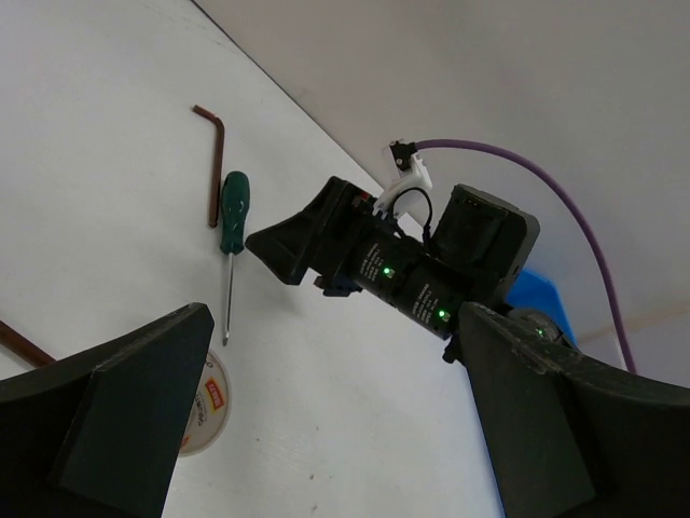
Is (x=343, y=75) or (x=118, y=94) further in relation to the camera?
(x=343, y=75)

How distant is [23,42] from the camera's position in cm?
38.1

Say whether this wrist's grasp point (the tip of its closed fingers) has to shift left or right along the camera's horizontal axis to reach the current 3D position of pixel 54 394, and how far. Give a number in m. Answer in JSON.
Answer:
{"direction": "left", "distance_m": 0.046}

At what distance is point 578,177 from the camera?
0.669 metres

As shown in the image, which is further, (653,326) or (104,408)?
(653,326)

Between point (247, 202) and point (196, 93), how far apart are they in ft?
0.542

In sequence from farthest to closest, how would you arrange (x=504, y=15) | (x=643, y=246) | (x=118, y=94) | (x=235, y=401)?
(x=643, y=246) → (x=504, y=15) → (x=118, y=94) → (x=235, y=401)

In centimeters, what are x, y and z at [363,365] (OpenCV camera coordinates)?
(2.0, 12.4, 52.3)

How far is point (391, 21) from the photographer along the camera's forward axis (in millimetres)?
548

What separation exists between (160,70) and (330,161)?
26.1 cm

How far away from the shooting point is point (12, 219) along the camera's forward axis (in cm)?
31.7

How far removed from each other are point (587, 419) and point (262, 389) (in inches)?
14.73

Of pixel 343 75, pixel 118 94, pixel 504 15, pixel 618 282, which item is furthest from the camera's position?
pixel 618 282

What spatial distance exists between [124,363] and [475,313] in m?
0.100

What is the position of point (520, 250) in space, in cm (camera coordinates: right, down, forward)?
(12.3, -1.0, 30.2)

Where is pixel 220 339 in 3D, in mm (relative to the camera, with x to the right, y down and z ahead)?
(-121, 71, 401)

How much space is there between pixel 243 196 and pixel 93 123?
0.507ft

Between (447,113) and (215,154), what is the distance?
34.8 cm

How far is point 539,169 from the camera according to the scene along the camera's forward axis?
0.659m

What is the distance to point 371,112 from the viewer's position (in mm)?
645

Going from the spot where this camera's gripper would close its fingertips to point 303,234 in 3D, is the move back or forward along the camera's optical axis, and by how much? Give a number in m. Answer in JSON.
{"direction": "forward", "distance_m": 0.213}

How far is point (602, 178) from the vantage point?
663 millimetres

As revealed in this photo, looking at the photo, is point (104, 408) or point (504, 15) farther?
point (504, 15)

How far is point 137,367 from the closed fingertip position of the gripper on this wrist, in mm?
67

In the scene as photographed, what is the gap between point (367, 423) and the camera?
488 mm

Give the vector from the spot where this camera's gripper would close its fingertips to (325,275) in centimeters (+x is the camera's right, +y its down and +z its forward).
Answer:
(-1.4, -0.7, 21.8)

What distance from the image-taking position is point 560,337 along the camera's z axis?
316 mm
